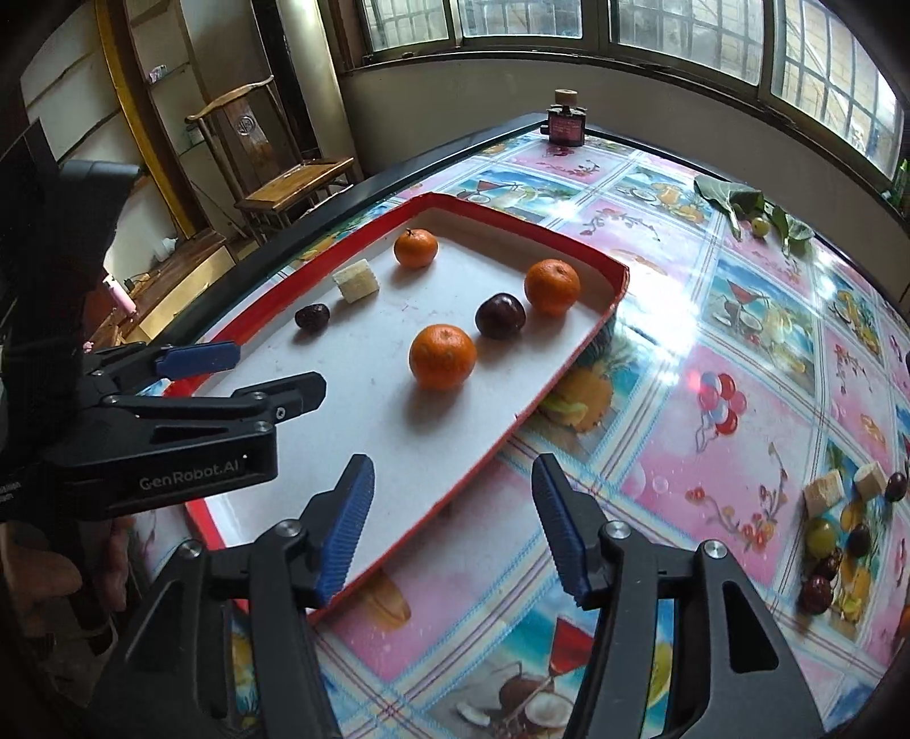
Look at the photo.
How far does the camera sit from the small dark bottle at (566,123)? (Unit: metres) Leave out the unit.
0.399
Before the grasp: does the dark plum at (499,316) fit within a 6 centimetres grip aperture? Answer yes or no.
Yes
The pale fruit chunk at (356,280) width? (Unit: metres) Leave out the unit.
0.029
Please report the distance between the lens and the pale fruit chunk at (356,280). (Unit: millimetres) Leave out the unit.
245
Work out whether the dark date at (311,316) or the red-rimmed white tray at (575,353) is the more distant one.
dark date
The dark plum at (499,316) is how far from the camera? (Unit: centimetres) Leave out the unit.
20.5
